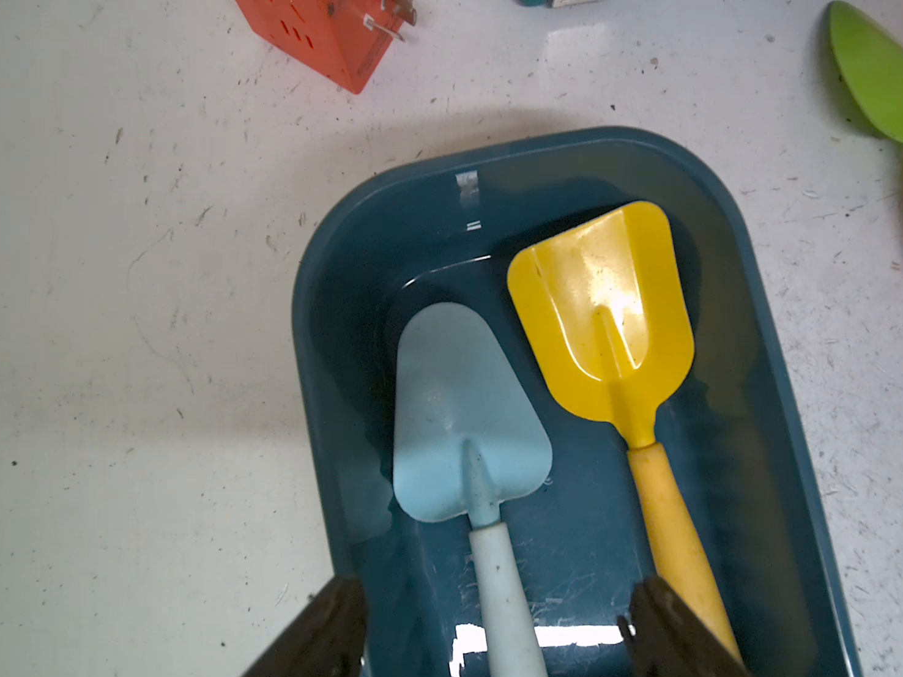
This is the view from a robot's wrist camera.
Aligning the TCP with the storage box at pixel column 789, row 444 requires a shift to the right.
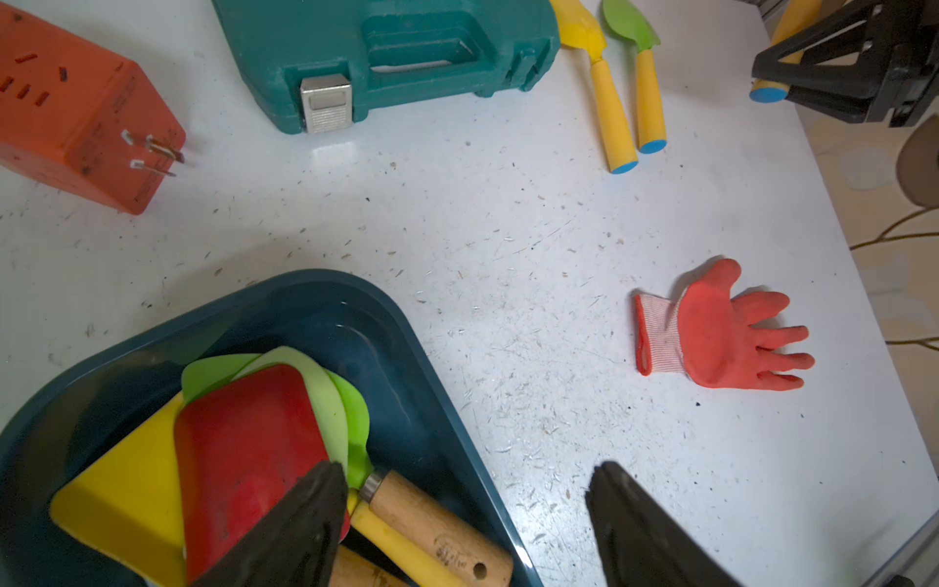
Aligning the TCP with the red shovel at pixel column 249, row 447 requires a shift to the left.
